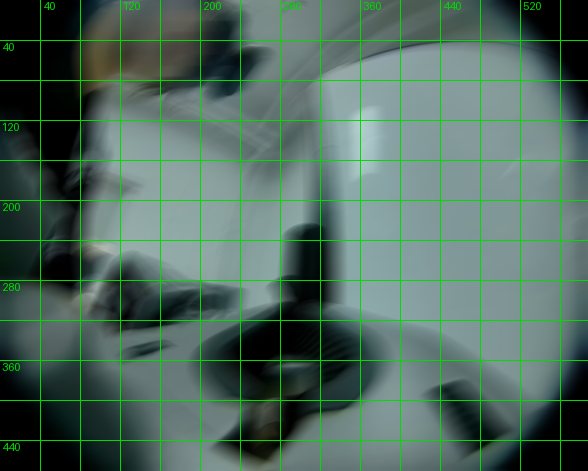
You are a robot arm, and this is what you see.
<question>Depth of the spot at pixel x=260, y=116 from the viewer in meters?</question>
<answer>It's about 1.69 m away.</answer>
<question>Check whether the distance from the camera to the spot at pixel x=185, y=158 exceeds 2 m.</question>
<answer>Nope.</answer>
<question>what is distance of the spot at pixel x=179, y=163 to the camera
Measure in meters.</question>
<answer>I'd say 1.12 m.</answer>
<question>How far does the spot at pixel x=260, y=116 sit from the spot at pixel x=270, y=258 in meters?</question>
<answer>About 2.07 m, straight-line.</answer>
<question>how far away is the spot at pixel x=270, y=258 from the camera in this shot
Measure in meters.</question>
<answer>It's roughly 1.41 m from the lens.</answer>
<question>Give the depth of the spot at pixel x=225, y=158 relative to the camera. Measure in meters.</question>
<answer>Maybe 1.47 m.</answer>
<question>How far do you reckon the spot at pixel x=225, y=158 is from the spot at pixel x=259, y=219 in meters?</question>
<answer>It's about 0.88 m.</answer>
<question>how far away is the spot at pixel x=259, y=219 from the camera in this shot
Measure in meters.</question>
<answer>Estimated at 1.59 m.</answer>
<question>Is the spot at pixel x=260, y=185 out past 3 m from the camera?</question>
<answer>Nope.</answer>
